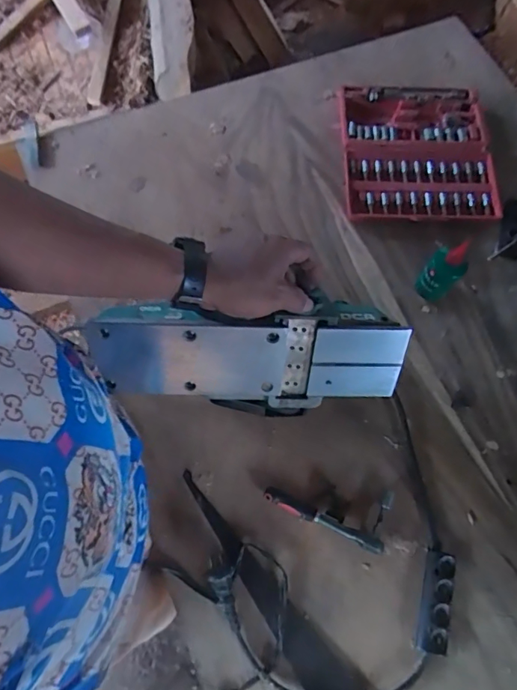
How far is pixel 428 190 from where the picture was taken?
738 millimetres

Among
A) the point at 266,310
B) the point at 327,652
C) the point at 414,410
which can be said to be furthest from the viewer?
the point at 414,410

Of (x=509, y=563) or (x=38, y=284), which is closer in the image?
(x=38, y=284)

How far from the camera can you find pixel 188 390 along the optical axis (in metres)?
0.551

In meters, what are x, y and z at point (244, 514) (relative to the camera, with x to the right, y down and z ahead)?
(-0.017, 0.205, 0.578)

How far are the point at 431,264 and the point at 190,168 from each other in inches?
16.23

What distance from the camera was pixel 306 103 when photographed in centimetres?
83.1

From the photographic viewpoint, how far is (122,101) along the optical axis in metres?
1.197

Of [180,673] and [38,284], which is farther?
[180,673]

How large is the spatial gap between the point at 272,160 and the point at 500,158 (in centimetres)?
36.8

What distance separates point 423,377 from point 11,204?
525 mm

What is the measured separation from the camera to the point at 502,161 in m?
0.768

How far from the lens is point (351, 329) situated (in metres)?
0.519

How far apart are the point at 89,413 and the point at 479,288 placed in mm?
590

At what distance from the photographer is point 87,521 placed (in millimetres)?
307

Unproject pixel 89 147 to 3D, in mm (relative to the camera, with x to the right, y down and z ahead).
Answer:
(-275, -320, 771)

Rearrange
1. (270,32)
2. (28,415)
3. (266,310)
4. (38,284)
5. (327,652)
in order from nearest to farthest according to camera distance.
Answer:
(28,415), (38,284), (266,310), (327,652), (270,32)

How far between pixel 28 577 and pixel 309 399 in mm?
370

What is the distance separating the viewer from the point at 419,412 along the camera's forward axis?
0.626m

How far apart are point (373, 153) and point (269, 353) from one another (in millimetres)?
414

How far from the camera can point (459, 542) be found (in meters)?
0.576

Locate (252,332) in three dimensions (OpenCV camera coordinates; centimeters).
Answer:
(-0.6, -1.4, 50.6)
